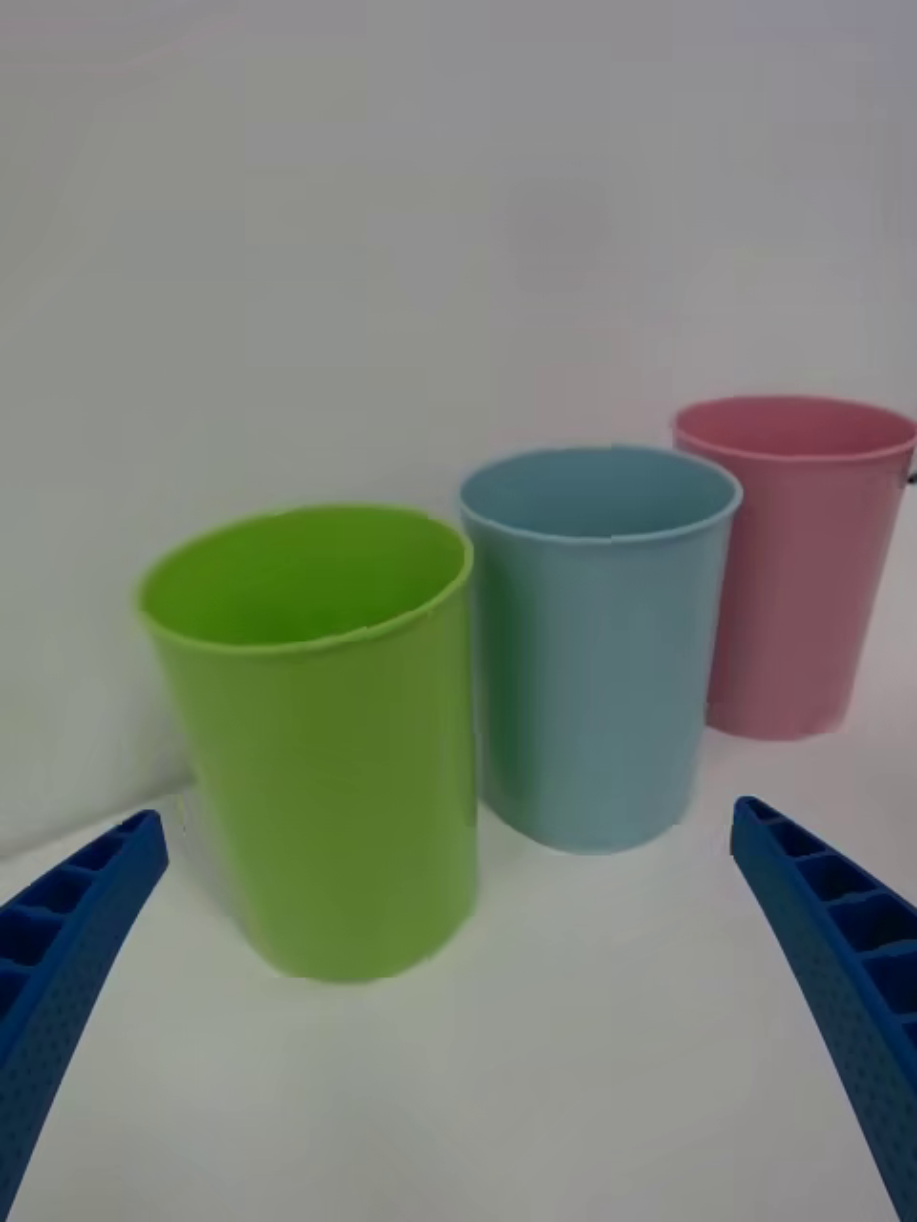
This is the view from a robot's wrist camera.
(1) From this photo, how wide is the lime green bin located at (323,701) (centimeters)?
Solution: ~14.2 centimeters.
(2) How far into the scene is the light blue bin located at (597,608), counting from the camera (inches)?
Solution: ~15.6 inches.
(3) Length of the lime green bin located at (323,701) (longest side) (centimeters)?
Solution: ~26.4 centimeters.
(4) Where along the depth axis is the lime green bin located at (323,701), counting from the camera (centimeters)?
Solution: ~32.0 centimeters.
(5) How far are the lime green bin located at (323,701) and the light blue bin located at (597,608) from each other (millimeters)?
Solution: ~157 millimeters.
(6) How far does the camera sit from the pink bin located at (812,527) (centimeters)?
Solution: ~48.4 centimeters.
